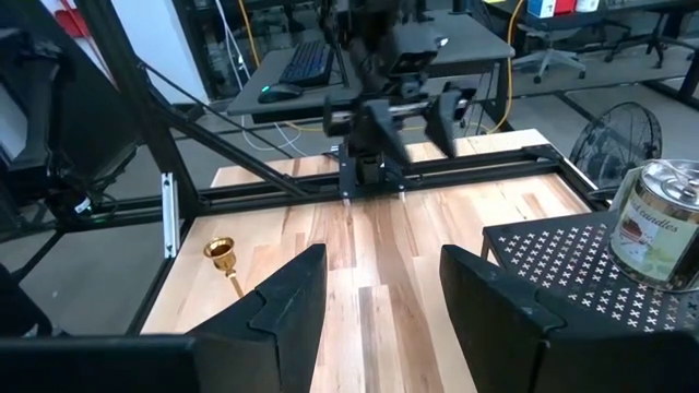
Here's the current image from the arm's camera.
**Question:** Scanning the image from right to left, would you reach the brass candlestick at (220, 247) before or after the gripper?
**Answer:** After.

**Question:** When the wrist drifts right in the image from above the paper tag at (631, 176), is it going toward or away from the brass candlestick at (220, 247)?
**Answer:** Away from.

